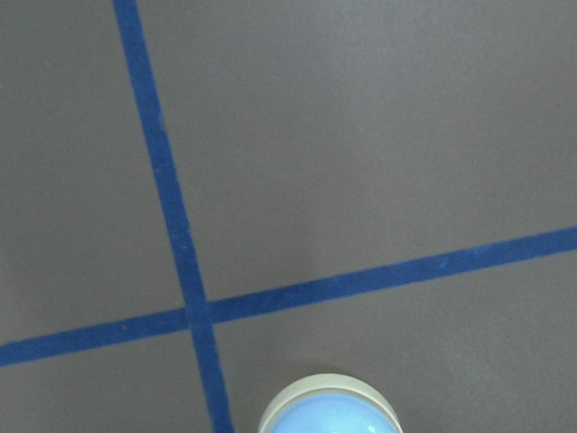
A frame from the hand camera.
I want to know how far point x=62, y=230 is from the camera.
0.208 metres
Say the depth of point x=342, y=57.
0.204 metres
What is the distance between the camera and point x=80, y=408?
0.210 metres
Need depth of point x=93, y=237 from the camera.
0.208 metres
In three-dimensional space, how far apart are point x=556, y=294 and point x=80, y=408?
0.219 metres
For this image, determine the depth of point x=379, y=120.
0.204 metres
How far is point x=342, y=57 away from point x=62, y=230?
0.146 metres
